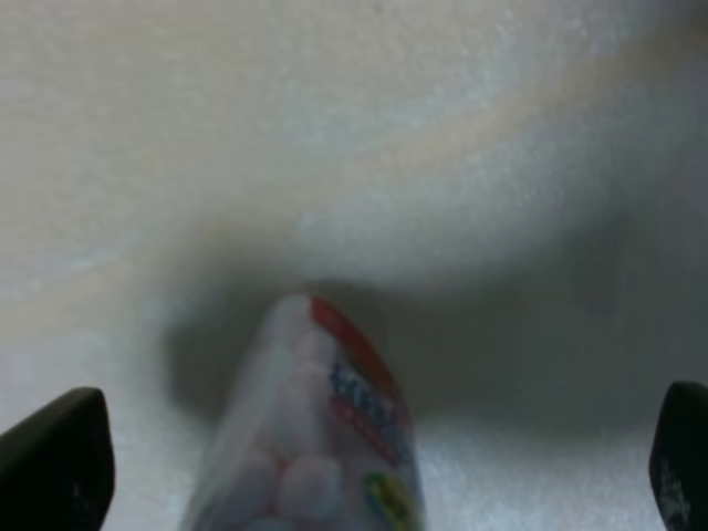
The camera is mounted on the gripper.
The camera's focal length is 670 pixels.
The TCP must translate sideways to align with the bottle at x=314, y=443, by 1.1 cm left.
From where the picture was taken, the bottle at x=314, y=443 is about 10.9 cm away.
